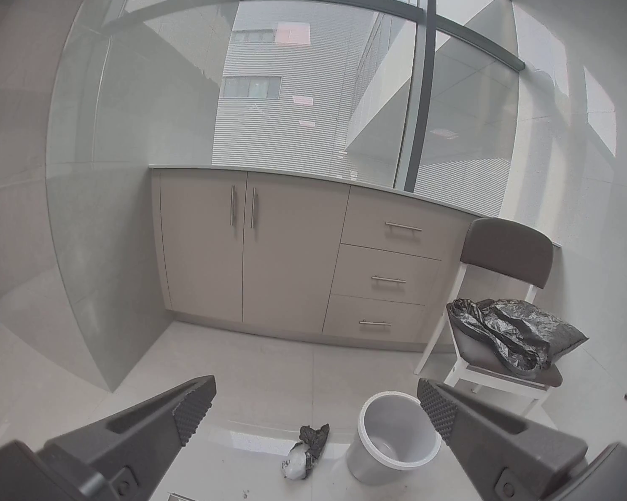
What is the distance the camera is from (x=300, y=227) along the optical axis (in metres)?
0.819

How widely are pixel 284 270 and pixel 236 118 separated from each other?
0.992m

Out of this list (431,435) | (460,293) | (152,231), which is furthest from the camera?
(460,293)

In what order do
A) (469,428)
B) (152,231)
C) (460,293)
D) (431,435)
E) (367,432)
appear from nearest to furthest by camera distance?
(469,428)
(431,435)
(367,432)
(152,231)
(460,293)

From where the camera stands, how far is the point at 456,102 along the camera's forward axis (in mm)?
1068

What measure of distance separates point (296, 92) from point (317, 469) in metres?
1.726

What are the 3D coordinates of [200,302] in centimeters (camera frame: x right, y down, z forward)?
(-52.5, 23.1, 92.1)

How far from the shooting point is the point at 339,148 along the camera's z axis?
1233mm

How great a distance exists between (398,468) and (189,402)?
0.553 metres

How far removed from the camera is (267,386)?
0.760 m

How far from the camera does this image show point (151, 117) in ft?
2.153

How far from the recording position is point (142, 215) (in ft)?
2.394

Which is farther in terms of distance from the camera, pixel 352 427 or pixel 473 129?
pixel 473 129

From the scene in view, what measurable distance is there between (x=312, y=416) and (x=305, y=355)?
0.324m

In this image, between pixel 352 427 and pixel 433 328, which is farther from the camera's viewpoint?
pixel 433 328

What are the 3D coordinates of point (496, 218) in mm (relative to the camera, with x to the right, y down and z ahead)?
(677, -138, 668)

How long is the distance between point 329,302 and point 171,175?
827 mm

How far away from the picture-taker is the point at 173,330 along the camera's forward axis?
94.4cm

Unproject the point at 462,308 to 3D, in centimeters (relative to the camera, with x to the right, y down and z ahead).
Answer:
(49.9, 18.2, 62.2)

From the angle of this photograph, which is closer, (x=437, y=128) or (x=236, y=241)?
(x=236, y=241)

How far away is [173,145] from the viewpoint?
0.849 metres

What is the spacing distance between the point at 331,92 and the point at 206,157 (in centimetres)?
81.5

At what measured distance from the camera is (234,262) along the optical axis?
86.1 cm
